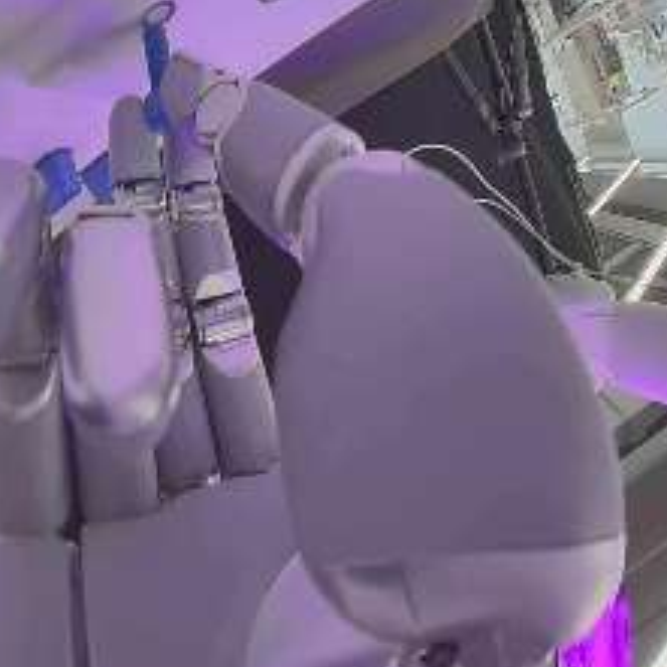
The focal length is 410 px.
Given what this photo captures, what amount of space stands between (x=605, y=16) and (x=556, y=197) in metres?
2.627

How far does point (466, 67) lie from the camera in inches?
25.76

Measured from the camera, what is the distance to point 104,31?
9.4 centimetres

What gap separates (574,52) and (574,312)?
12.507 feet

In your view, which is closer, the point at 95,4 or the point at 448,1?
the point at 95,4

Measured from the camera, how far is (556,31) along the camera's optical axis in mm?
2919

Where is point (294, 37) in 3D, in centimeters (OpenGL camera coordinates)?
(-2.0, 13.2, -20.1)

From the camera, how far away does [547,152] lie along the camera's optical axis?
1.379 m

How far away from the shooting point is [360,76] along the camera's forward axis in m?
0.442

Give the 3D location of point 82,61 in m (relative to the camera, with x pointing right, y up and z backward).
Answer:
(-0.080, 0.067, -0.101)

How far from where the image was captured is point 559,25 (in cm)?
289.0

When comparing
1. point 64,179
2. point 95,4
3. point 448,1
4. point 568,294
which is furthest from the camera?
point 568,294

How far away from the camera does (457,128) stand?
2.202 feet

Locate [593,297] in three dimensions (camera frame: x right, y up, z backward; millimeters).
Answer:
(310, 22, -437)

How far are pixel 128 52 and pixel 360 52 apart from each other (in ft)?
0.877

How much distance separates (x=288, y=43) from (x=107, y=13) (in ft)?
0.452

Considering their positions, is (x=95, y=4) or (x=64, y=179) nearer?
(x=95, y=4)

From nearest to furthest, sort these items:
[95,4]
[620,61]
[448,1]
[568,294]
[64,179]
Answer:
[95,4], [64,179], [448,1], [568,294], [620,61]

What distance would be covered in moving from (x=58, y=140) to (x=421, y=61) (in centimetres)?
58.0

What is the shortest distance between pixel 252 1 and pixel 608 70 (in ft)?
13.517

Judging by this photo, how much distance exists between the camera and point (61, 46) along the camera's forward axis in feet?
0.291

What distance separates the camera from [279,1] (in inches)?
5.74
